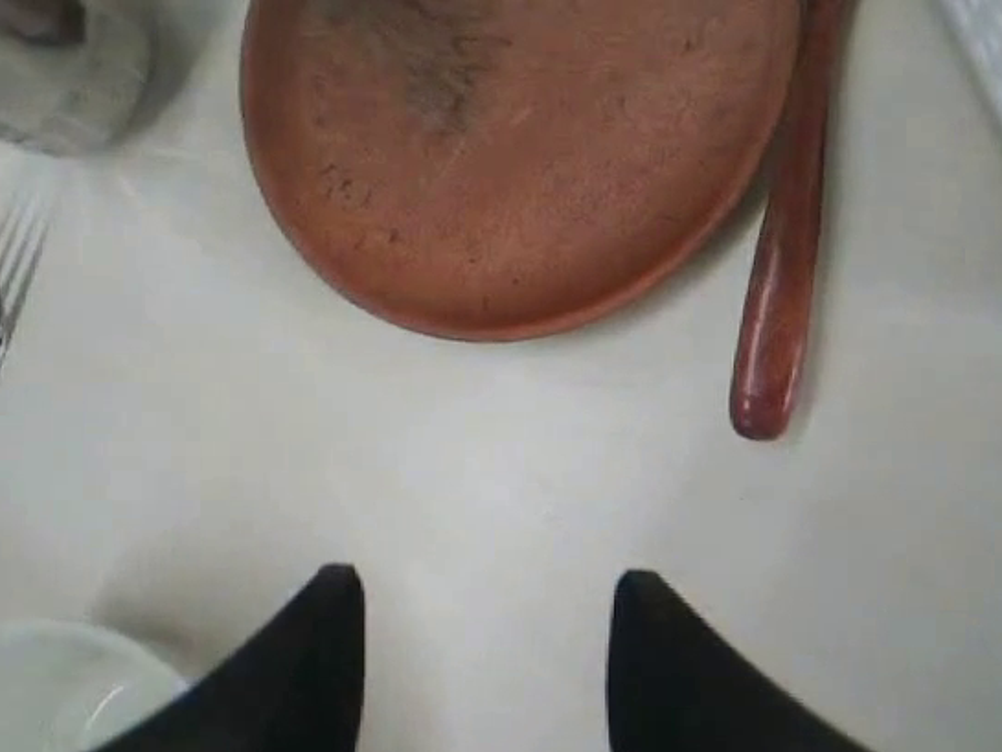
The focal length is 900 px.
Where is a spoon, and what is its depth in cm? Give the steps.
Location: (787, 241)
Edge pixels: (765, 214), (823, 223)
Size in the image = √((823 - 765)² + (223 - 214)²) = 59 px
Actual size ≈ 1.4 cm
Distance = focal length × actual size / size in the image = 900 × 1.4 / 59 = 21.4 cm
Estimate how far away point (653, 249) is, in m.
0.23
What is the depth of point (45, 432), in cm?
29.8
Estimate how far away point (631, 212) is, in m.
0.23
